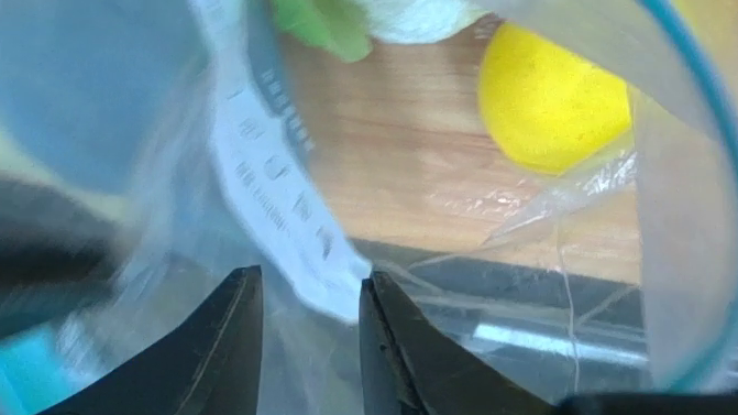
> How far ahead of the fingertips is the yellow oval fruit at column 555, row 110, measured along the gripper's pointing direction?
0.101 m
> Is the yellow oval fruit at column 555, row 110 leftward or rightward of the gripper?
Right
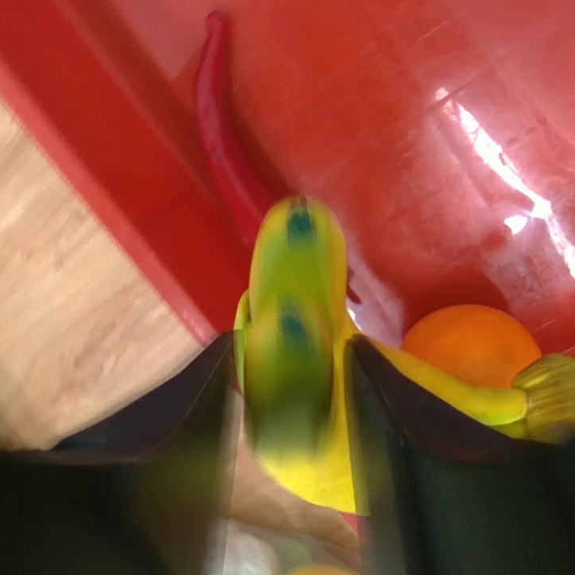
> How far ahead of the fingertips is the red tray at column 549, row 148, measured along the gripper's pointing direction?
0.139 m
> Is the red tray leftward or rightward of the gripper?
Right
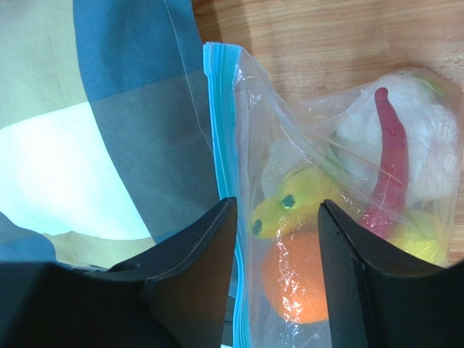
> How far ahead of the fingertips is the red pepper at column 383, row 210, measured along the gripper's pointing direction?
0.061 m
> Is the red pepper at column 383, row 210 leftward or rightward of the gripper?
Right
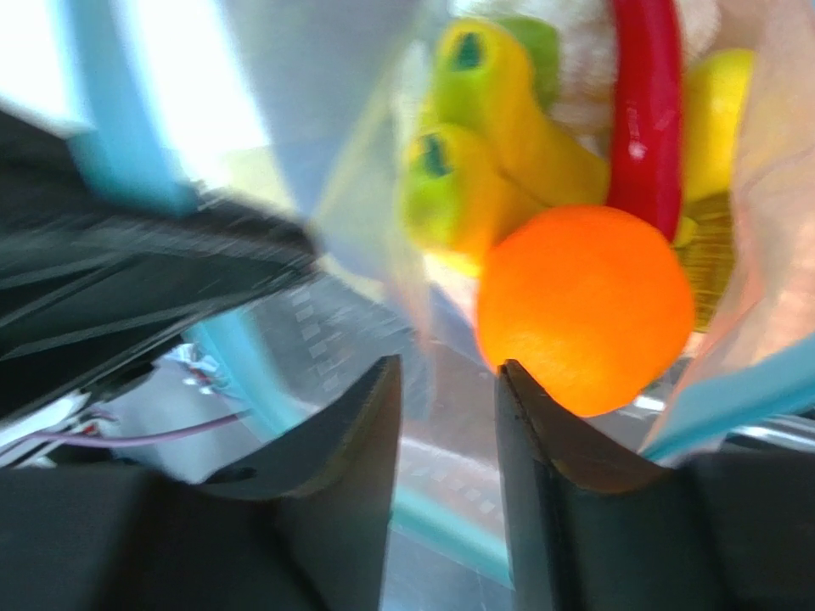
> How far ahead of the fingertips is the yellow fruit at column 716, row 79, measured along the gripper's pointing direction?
0.134 m
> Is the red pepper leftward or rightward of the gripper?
Right
